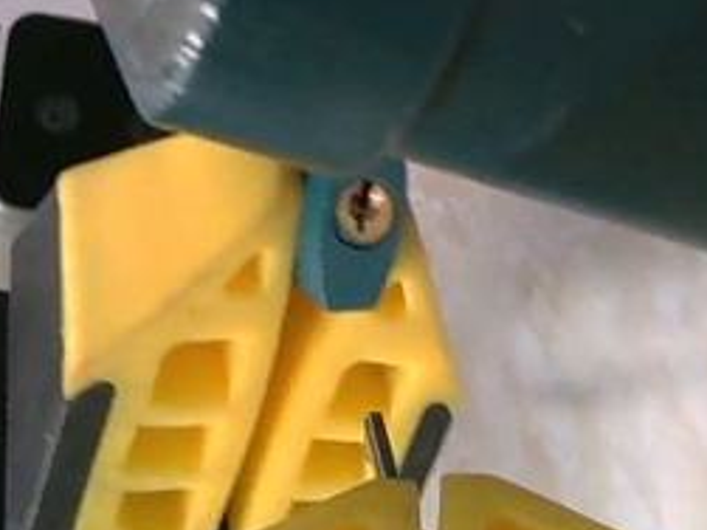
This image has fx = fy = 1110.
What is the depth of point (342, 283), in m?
0.137
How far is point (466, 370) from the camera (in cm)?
39.9
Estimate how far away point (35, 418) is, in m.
0.143
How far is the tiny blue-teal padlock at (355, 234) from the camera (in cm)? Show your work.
Real span ~ 1.3 cm
Edge pixels: (299, 229), (400, 239)
Span in the image = sqrt((400 - 299)**2 + (239 - 229)**2) = 101 px
Distance from the camera = focal length * real span / span in the image = 1110 * 1.3 / 101 = 14.3 cm
